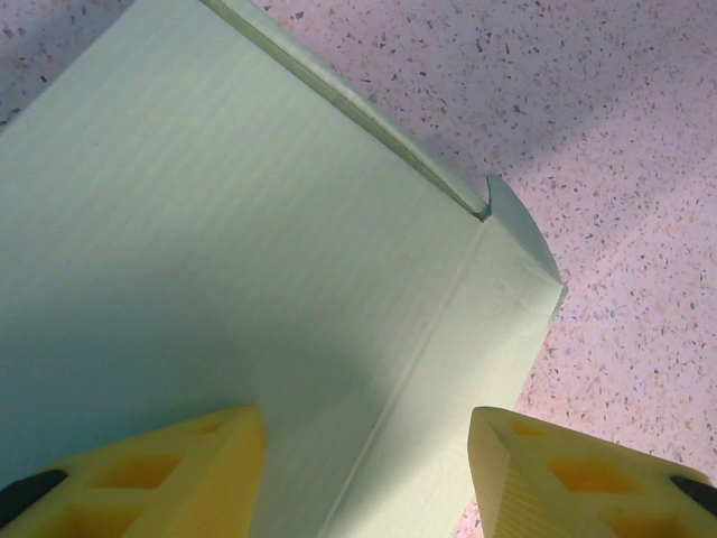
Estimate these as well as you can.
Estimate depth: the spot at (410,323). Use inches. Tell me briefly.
Around 4.4 in.
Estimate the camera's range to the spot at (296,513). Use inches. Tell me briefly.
The spot at (296,513) sits about 3.8 in away.
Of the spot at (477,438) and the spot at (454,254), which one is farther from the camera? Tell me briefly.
I'd go with the spot at (454,254).
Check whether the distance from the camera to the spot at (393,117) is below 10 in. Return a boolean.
True
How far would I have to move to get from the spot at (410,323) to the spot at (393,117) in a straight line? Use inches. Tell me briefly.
~3.6 in
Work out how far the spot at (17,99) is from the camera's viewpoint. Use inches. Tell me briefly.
Roughly 4.7 in from the viewpoint.
